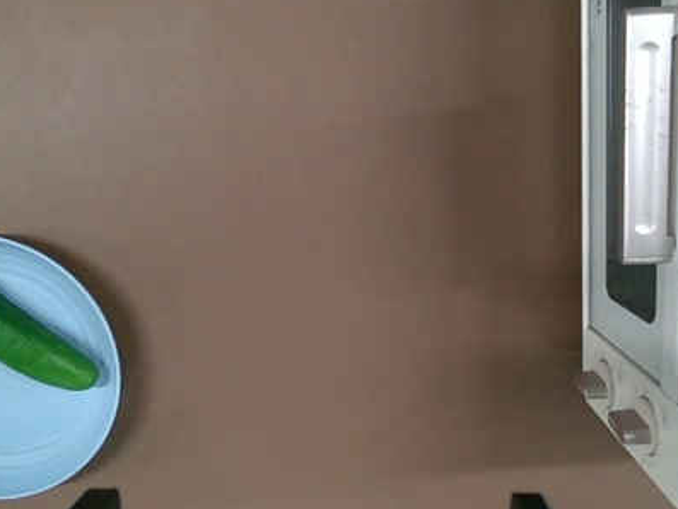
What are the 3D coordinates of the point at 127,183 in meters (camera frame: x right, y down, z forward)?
(-0.170, -0.057, 0.540)

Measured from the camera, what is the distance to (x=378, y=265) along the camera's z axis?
1.792 ft

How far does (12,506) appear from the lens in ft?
1.935

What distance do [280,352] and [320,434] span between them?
0.081m

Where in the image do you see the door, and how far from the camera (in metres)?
(632, 318), 0.415 metres

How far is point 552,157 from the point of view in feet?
1.731

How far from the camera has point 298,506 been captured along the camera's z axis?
1.915 ft

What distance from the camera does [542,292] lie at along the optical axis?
54.6 centimetres

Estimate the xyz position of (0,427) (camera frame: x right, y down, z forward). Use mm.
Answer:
(-290, 149, 573)

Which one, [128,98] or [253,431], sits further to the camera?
[253,431]

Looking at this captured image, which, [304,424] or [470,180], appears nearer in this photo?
[470,180]

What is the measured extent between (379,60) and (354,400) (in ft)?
0.929

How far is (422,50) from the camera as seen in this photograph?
0.518 m

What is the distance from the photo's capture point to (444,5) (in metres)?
0.512

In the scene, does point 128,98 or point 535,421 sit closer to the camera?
point 128,98

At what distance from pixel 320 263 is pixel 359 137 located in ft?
0.354

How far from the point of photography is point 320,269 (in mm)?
548

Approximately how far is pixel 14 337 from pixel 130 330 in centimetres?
8.7
